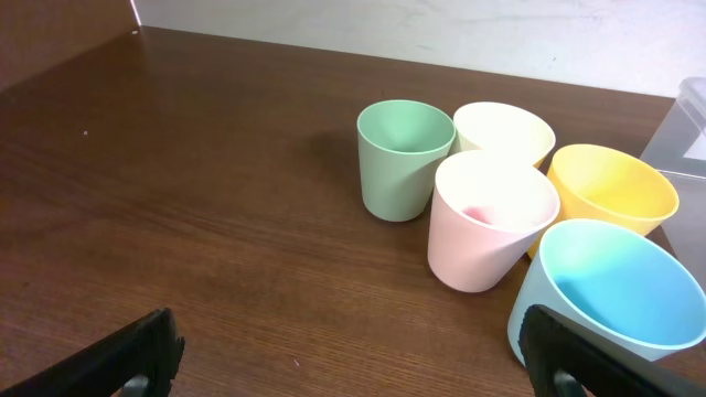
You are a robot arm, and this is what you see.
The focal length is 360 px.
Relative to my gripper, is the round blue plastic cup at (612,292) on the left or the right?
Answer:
right
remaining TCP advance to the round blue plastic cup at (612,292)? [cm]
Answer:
about 10.1 centimetres
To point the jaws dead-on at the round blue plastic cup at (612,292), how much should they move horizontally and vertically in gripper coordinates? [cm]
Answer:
right 16.0 centimetres; down 7.6 centimetres
